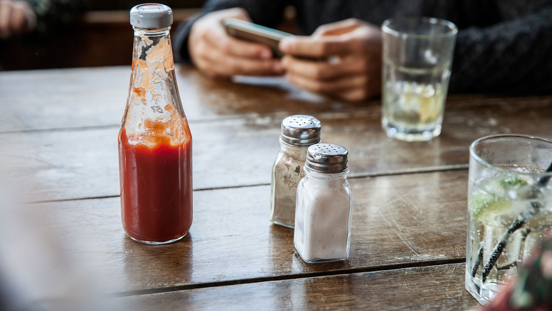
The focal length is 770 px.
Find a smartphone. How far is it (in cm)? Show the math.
Position in the image: (254, 33)
Endpoints: (222, 22), (279, 41)
Size in pixels = sqrt((279 - 222)^2 + (41 - 22)^2) = 60 px
Real size: about 8.8 cm
Distance = focal length * real size / size in pixels = 770 * 8.8 / 60 = 112.9 cm
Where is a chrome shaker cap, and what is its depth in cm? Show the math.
Position in the image: (300, 130)
Endpoints: (281, 130), (319, 130)
Size in pixels = 319 - 281 = 38 px
Real size: about 3.3 cm
Distance = focal length * real size / size in pixels = 770 * 3.3 / 38 = 66.9 cm
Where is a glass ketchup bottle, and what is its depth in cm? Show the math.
Position in the image: (153, 136)
Endpoints: (150, 3), (157, 242)
Size in pixels = sqrt((157 - 150)^2 + (242 - 3)^2) = 239 px
Real size: about 19.7 cm
Distance = focal length * real size / size in pixels = 770 * 19.7 / 239 = 63.5 cm
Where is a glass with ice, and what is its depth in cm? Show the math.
Position in the image: (415, 76)
Endpoints: (409, 140), (421, 18)
Size in pixels = sqrt((421 - 409)^2 + (140 - 18)^2) = 123 px
Real size: about 14.6 cm
Distance = focal length * real size / size in pixels = 770 * 14.6 / 123 = 91.4 cm
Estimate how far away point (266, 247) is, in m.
0.67
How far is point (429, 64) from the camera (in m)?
0.92
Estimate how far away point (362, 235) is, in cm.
68.9
